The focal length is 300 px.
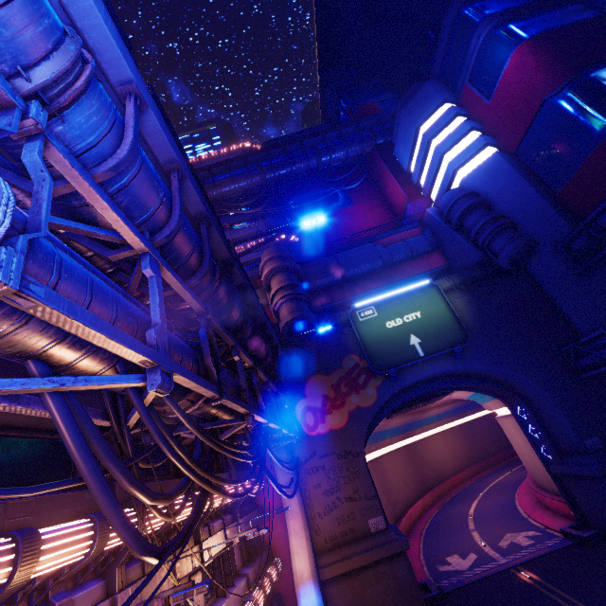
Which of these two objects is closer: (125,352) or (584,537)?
(125,352)

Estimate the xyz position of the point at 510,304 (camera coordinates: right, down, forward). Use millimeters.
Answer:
(16130, 110, 23516)

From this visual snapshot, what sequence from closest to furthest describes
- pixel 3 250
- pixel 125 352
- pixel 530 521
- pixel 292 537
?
1. pixel 3 250
2. pixel 125 352
3. pixel 292 537
4. pixel 530 521

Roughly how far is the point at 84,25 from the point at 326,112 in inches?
3138

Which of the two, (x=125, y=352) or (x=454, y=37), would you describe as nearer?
(x=125, y=352)

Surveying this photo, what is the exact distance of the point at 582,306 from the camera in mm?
21531

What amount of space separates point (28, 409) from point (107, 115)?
4339 mm

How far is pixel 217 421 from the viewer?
8141 mm

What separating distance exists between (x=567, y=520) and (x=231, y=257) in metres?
31.1

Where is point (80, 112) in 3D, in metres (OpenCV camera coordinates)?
(-2.91, -2.49, 3.96)

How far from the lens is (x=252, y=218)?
44.2m

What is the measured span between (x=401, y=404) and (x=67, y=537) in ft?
77.6

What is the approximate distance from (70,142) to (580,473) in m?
28.3

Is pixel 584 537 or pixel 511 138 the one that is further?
pixel 511 138

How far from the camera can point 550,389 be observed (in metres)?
20.5

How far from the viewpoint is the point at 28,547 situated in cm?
524

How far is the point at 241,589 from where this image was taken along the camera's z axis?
14078 millimetres

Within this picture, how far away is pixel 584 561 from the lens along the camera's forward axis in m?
17.3

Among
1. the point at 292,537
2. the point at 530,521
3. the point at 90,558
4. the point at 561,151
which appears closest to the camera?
the point at 90,558

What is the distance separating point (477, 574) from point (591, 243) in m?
23.2

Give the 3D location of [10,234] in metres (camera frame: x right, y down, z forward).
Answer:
(-2.69, -0.63, 2.79)

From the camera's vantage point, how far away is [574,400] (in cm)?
2006

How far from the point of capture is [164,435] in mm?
5398
